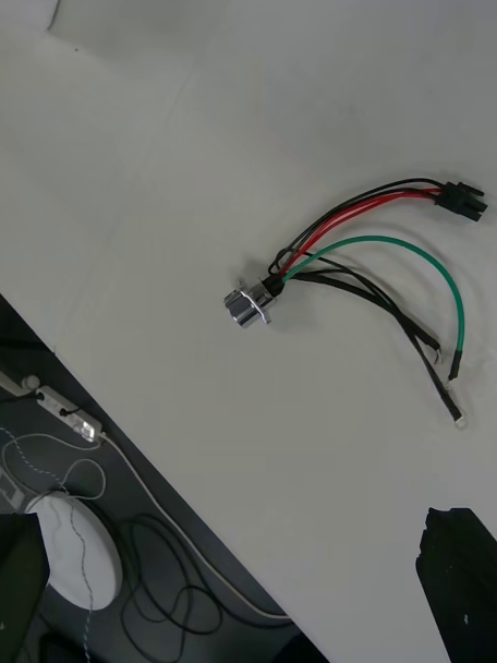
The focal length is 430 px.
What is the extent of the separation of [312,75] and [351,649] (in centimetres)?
43.4

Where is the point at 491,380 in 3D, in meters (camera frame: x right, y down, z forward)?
(0.147, 0.029, 0.259)

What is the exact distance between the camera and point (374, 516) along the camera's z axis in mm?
313

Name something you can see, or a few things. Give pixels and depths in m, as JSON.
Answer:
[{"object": "socket", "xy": [247, 304], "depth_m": 0.300}]

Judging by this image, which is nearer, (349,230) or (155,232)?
(349,230)

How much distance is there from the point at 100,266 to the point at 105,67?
156 mm

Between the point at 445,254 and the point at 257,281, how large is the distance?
124 millimetres

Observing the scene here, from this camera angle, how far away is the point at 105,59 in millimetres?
323

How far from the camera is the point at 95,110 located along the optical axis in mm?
337

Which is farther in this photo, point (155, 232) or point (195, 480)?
point (195, 480)

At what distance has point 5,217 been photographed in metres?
0.409

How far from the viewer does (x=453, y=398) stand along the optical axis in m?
0.270

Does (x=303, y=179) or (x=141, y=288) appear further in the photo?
(x=141, y=288)

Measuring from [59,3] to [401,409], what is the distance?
400 mm

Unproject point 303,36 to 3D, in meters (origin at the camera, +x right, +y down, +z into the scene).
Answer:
(0.034, -0.182, 0.261)

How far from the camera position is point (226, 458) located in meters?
0.361

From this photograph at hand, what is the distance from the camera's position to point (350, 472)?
1.028ft

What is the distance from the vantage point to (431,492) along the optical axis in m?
0.290
